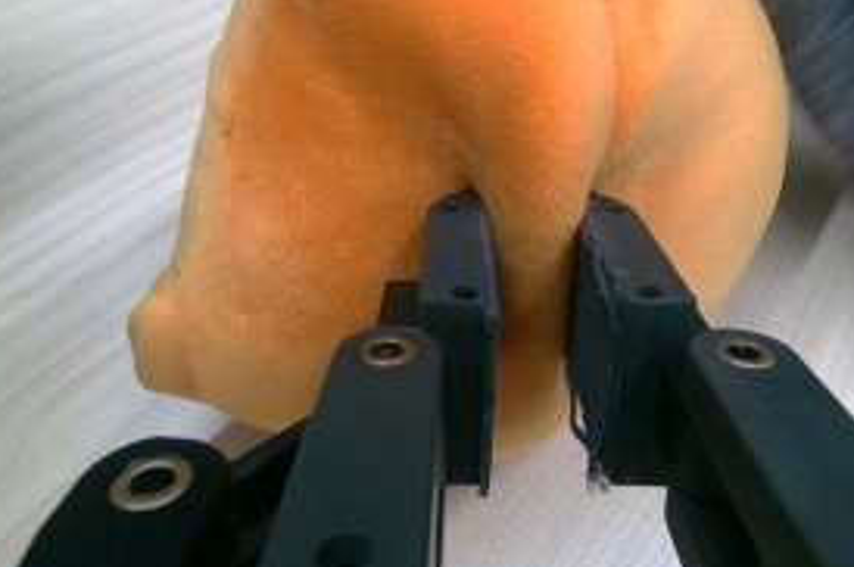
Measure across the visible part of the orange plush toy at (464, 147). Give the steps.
Actual size ≈ 10.7 cm
Endpoints: (210, 75), (759, 231)
Size in pixels = √((759 - 210)² + (231 - 75)²) = 571 px
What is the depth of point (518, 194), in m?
0.095
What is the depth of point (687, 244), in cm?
12.3
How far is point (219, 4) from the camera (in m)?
0.261
